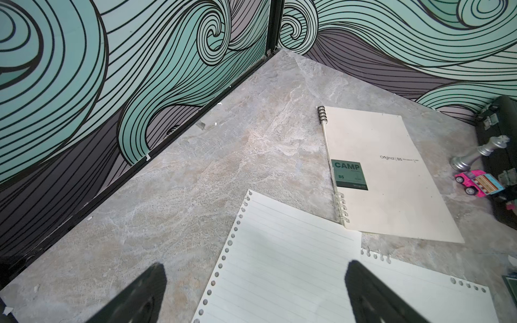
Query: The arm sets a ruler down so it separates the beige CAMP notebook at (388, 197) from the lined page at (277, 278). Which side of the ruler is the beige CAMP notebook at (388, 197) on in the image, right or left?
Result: Right.
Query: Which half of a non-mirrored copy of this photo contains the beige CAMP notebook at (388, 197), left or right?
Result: Right.
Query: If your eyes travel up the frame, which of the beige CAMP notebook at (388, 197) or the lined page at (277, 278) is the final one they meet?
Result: The beige CAMP notebook.
